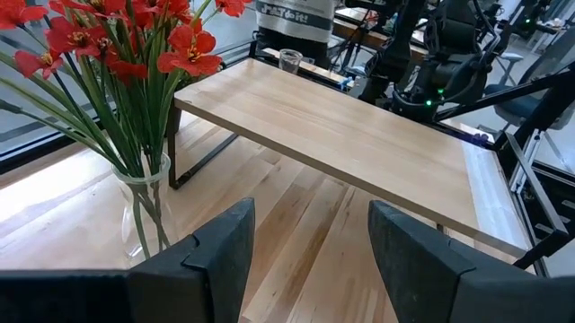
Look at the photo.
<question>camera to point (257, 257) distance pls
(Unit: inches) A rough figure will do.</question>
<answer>14</answer>
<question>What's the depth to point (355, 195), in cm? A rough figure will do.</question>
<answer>50</answer>
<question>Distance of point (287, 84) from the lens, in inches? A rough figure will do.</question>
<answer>17</answer>
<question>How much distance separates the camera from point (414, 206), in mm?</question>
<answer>288</answer>
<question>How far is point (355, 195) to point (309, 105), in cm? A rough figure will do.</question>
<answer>19</answer>
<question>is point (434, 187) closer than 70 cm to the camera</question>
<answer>Yep</answer>
